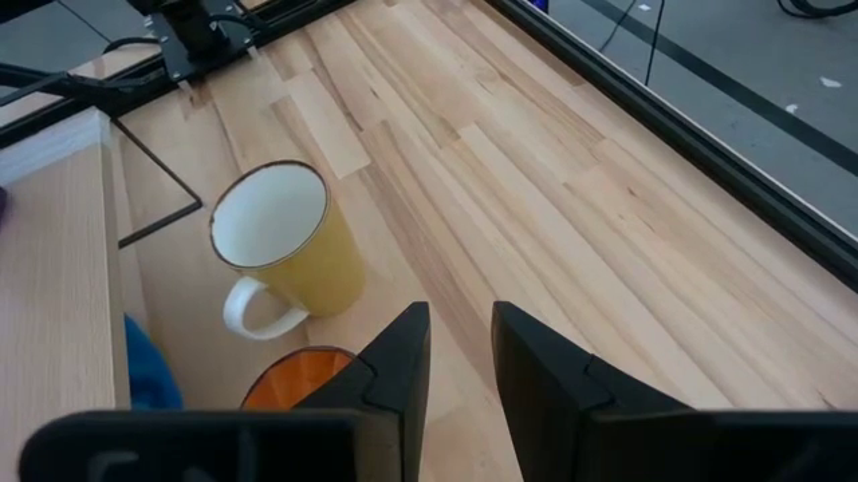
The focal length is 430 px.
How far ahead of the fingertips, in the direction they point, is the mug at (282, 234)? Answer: 20.4 cm
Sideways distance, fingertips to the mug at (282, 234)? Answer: left by 11.8 cm
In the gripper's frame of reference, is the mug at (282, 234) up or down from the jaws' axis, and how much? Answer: down by 4.9 cm
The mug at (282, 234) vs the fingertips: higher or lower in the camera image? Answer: higher
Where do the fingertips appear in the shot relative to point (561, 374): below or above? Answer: above
